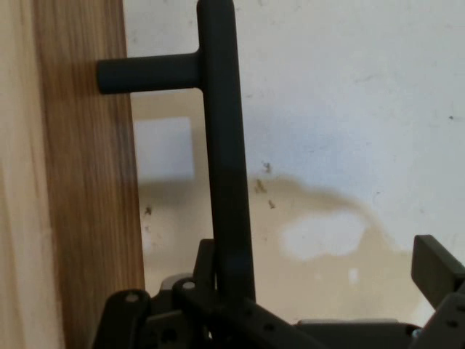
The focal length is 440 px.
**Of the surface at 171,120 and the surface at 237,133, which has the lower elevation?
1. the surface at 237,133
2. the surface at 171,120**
2.

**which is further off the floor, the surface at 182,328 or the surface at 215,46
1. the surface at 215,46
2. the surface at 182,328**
2.

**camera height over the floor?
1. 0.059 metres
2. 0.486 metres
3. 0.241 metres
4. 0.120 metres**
3.

